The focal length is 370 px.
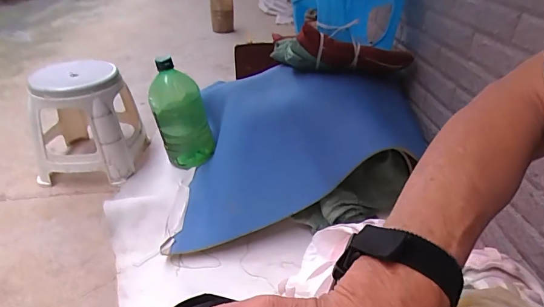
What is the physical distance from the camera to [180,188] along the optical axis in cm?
109.6

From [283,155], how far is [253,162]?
10.7cm

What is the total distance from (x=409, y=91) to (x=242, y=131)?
0.560 m

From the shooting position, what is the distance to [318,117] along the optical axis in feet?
3.928

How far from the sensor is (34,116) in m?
1.076

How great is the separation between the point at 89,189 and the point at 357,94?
89.4 cm

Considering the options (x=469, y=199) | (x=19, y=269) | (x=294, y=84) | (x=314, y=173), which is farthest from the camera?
(x=314, y=173)

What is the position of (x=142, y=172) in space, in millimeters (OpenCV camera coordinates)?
(-439, 64, 1258)

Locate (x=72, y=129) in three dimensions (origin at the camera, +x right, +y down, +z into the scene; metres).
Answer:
(-0.742, -0.089, 1.389)

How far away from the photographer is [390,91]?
119.7 centimetres

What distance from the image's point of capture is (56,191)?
1171mm

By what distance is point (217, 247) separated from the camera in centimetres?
92.3

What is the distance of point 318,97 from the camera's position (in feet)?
3.751

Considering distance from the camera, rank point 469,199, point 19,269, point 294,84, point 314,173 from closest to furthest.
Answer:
point 469,199, point 19,269, point 294,84, point 314,173

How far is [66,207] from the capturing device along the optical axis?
1110mm

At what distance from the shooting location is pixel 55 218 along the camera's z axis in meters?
1.061

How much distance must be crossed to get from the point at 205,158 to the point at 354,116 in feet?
1.688

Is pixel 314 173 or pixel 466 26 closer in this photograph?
pixel 466 26

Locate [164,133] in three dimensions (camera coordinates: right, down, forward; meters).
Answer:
(-0.345, -0.063, 1.194)

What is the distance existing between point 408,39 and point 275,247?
810 millimetres

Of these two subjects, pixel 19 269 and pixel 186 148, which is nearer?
pixel 19 269

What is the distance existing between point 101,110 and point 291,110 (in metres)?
0.574
